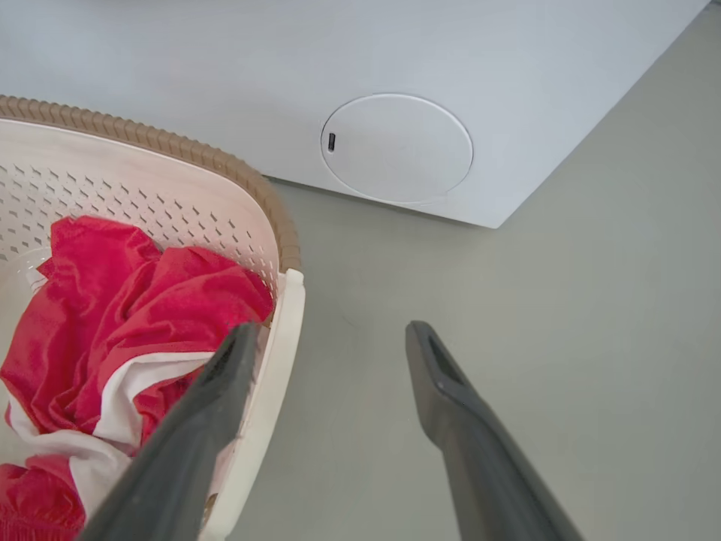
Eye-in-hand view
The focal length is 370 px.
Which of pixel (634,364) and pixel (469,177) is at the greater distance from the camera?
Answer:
Seen from the camera, of pixel (634,364) and pixel (469,177) the further one is pixel (634,364).
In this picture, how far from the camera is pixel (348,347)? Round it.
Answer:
Pixel (348,347) sits 30 cm from the camera.
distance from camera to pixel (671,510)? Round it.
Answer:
Pixel (671,510) is at a depth of 30 cm.
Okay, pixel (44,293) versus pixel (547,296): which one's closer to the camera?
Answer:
Weighing pixel (44,293) against pixel (547,296) for camera distance, the nearer is pixel (44,293).
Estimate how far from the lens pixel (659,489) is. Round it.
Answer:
Measured from the camera, pixel (659,489) is 30 cm away.
